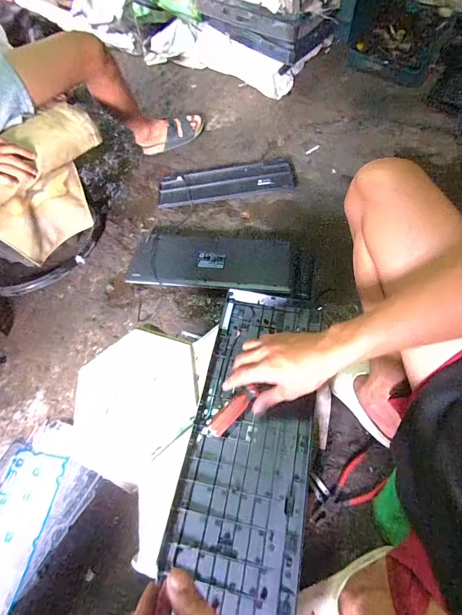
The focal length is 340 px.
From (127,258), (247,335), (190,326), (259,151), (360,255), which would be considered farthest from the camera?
(259,151)

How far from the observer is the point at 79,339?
0.897m

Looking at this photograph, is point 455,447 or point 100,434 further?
point 100,434

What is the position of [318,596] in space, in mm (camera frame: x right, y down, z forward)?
(137, 445, 559)

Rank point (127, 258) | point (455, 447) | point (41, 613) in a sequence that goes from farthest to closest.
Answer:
point (127, 258) > point (41, 613) > point (455, 447)

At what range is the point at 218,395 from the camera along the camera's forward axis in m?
0.535

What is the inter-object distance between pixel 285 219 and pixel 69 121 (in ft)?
2.003

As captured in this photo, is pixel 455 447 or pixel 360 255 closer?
pixel 455 447

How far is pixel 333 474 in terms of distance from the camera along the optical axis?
0.685 metres

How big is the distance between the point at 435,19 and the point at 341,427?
150.5cm

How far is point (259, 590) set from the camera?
1.378ft

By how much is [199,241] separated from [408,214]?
589 millimetres

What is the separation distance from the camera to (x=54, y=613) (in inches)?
25.06

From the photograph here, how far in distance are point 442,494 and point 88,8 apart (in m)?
2.054

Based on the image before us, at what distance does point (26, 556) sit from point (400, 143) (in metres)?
1.423

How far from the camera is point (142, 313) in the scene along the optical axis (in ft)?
3.007

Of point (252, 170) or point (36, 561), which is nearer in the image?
point (36, 561)

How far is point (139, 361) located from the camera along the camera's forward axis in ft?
1.907

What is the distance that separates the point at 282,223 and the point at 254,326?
52.9cm

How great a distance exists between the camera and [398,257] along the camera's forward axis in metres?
0.481

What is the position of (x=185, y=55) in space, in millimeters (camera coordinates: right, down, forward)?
(-192, -1078, 1386)

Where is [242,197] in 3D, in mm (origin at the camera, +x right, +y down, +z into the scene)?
(38, -348, 1048)

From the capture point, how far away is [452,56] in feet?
4.075
